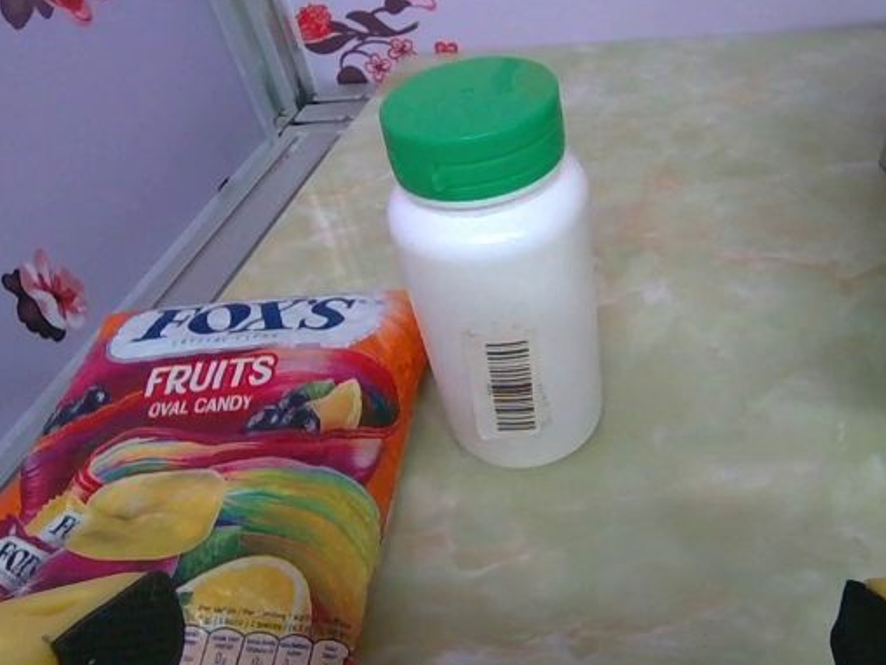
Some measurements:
Input: What lateral offset do the fingertips have to make up to be aligned with the white bottle at (488, 202)?
Output: Left: 0.5 centimeters
Input: What left-right shift would put the TCP in line with the fruit candy packet at (220, 446)?
Output: Left: 8.1 centimeters
Input: Quick check: fingertips to the fruit candy packet at (220, 446), along the approach axis, how far?
Output: 8.3 centimeters
Input: How far must the end effector move forward until its tips are level with the white bottle at (488, 202)?
Output: 7.3 centimeters
